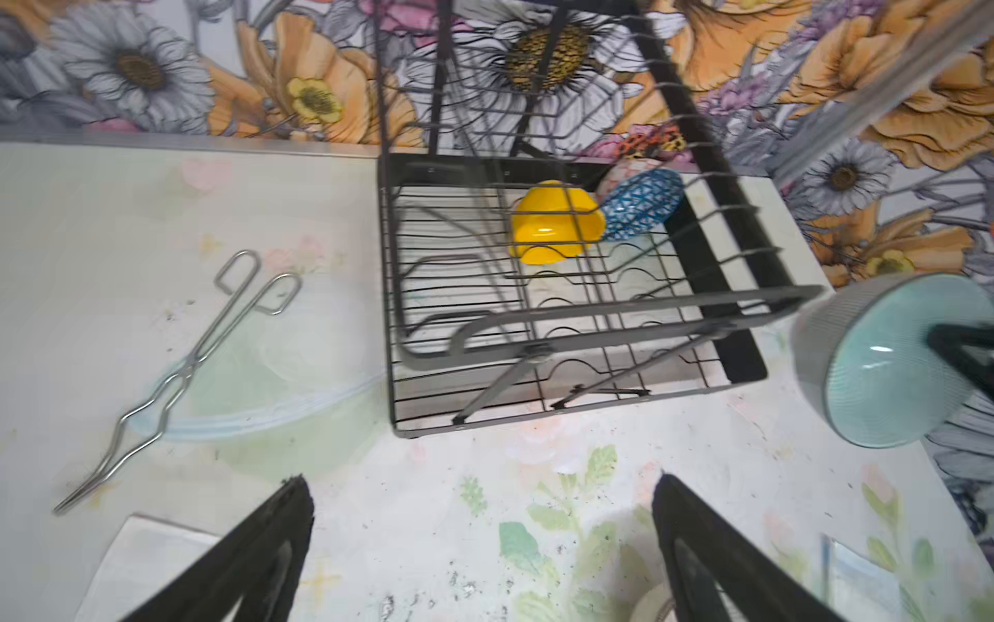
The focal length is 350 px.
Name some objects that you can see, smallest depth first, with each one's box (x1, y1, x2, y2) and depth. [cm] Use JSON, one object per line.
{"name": "white napkin", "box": [75, 515, 220, 622], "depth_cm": 26.7}
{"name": "pink object", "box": [181, 158, 231, 192], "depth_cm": 40.2}
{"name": "yellow toy", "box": [509, 180, 605, 265], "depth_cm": 43.8}
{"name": "blue patterned object", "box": [601, 168, 683, 241], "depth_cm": 45.5}

